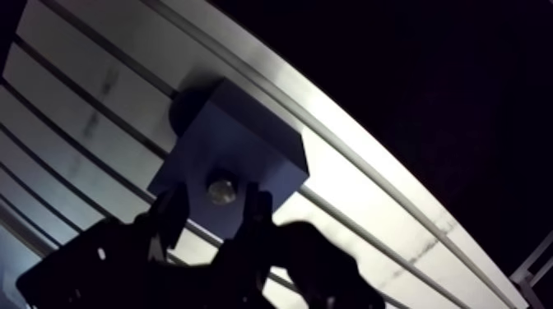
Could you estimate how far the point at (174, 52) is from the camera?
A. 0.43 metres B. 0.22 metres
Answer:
B.
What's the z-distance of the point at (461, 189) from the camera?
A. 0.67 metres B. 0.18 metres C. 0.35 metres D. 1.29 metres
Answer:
D.
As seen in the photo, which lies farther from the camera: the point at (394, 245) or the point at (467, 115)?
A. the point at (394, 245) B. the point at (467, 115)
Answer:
B.
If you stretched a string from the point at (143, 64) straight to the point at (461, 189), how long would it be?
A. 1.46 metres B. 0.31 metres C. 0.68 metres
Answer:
A.
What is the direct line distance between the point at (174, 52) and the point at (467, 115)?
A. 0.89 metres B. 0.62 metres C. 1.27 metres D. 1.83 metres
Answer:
C.
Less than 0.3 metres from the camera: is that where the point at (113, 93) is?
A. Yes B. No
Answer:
A.
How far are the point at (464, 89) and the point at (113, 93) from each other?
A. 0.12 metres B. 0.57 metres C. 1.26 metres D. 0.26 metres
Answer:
C.
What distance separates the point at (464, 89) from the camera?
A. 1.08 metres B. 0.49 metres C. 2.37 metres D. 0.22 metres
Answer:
A.
